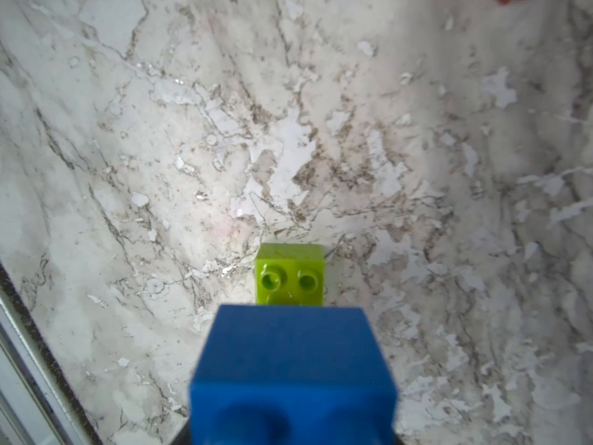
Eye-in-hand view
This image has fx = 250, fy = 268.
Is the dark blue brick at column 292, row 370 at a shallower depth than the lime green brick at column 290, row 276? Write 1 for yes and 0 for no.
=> 1
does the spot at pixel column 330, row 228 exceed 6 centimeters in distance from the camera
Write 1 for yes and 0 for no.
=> 1
